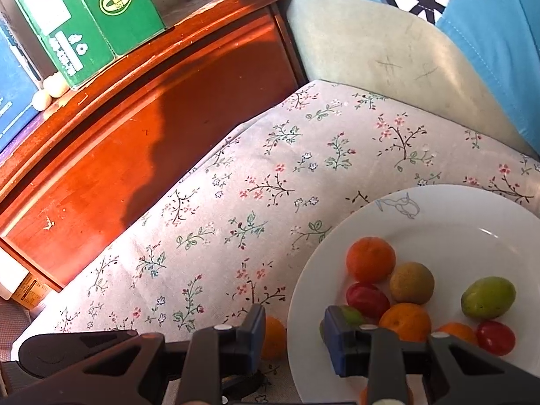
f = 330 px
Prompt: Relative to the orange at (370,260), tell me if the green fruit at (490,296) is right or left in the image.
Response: right

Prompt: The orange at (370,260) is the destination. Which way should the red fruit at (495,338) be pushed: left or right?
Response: left

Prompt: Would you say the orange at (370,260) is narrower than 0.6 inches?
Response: No.

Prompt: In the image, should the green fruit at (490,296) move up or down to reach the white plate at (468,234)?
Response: up

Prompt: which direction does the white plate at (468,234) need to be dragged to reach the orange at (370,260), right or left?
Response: left

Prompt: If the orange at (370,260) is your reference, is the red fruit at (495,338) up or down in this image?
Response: down

